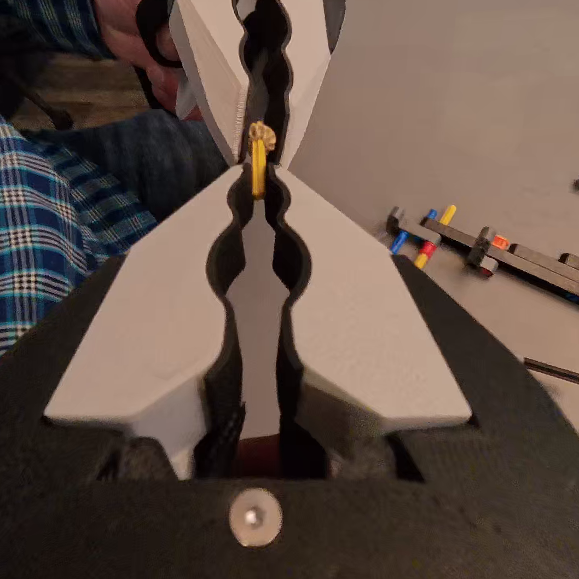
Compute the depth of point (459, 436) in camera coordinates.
Approx. 2.7 inches
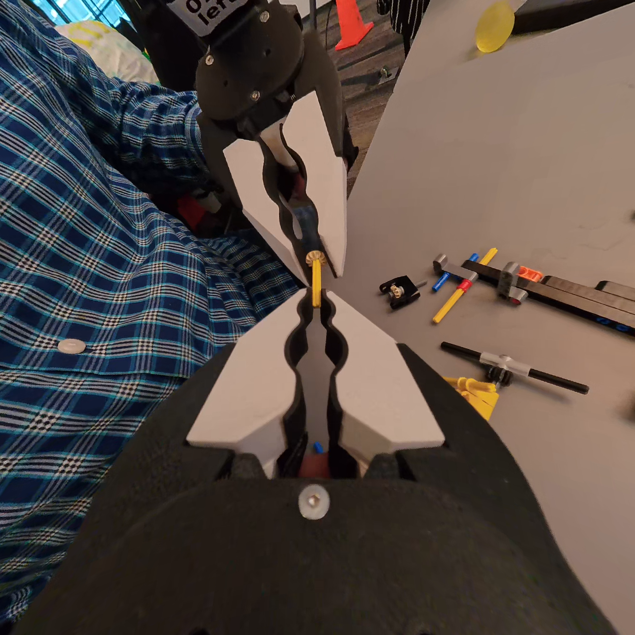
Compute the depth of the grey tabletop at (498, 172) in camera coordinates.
Approx. 9.3 inches
